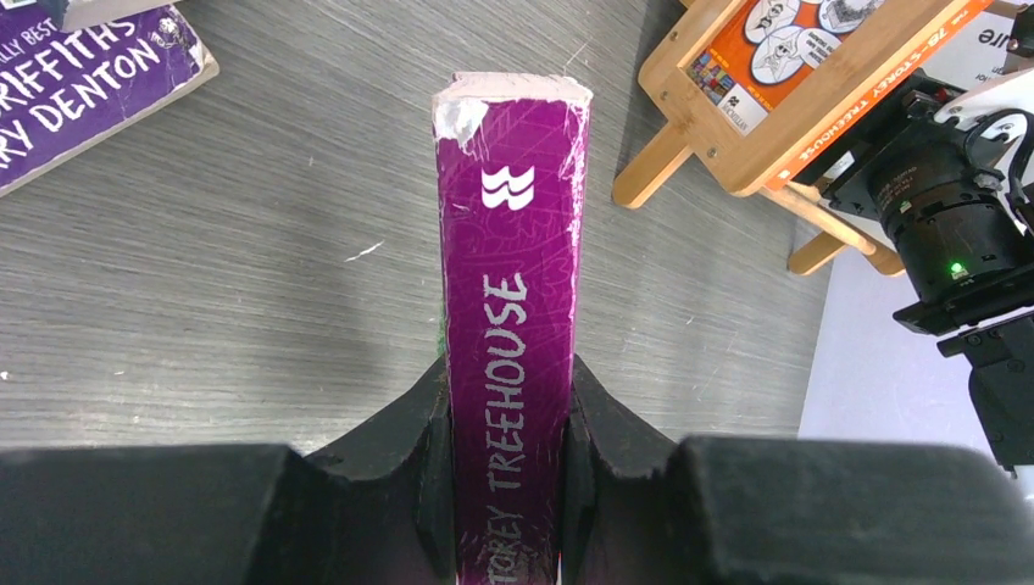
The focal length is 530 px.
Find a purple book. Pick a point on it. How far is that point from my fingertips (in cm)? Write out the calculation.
Where the fingertips would meet: pixel (507, 359), depth ≈ 14.9 cm
Purple book: pixel (511, 118), depth ≈ 7.5 cm
Ahead = object depth - fingertip depth = 7.5 - 14.9 = -7.4 cm
Right of the fingertips ≈ 0.2 cm
Down from the fingertips ≈ -4.3 cm
Total distance = √(ahead² + right² + down²) = √((-7.4)² + 0.2² + (-4.3)²) = 8.6 cm
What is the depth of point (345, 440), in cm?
8.1
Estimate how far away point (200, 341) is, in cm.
25.2
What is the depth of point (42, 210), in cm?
21.0
